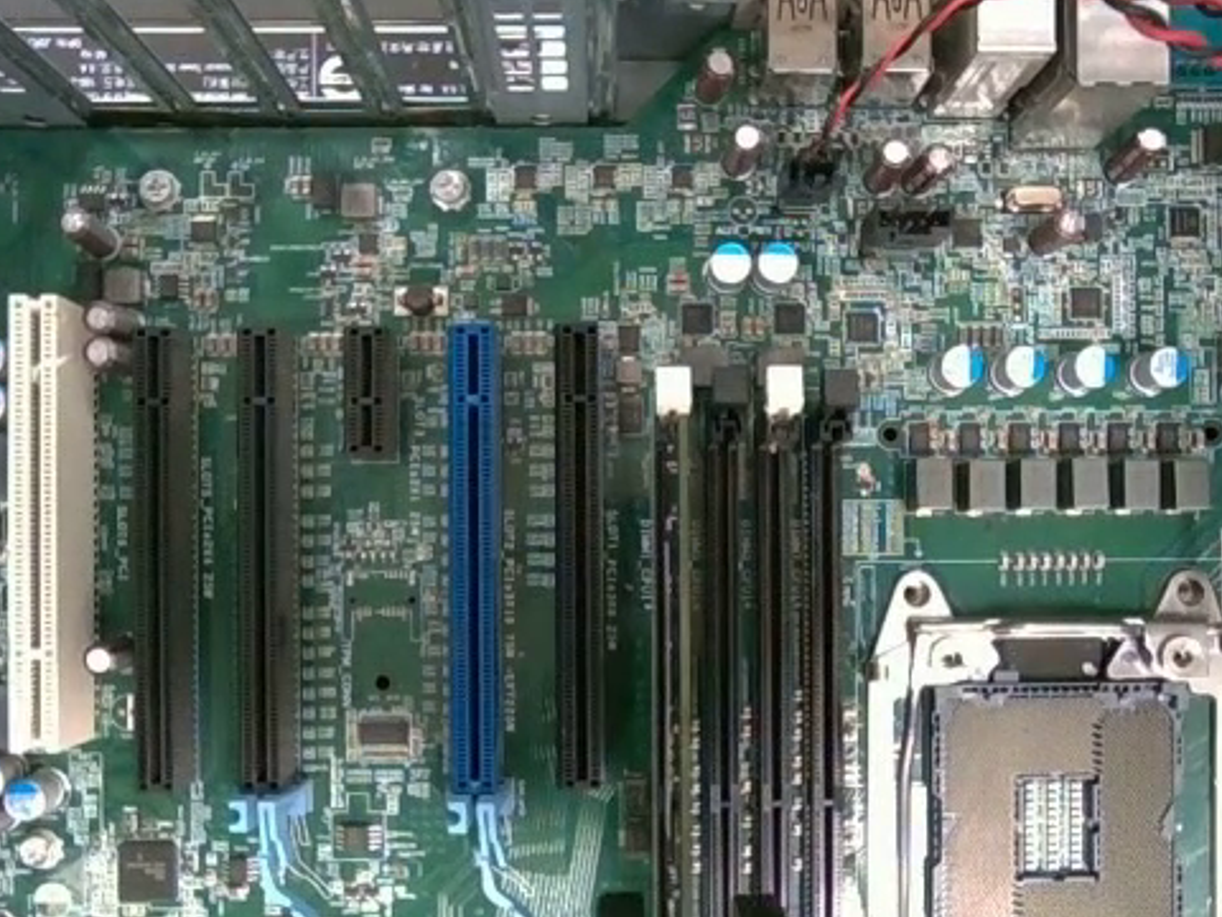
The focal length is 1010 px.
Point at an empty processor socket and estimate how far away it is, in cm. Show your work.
Position in the image: (1050, 808)
Endpoints: (939, 825), (1168, 829)
Size in pixels = sqrt((1168 - 939)^2 + (829 - 825)^2) = 229 px
True size: about 4.7 cm
Distance = focal length * true size / size in pixels = 1010 * 4.7 / 229 = 20.7 cm
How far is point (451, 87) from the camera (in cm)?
18.9
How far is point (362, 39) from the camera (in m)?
0.172
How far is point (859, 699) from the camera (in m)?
0.203
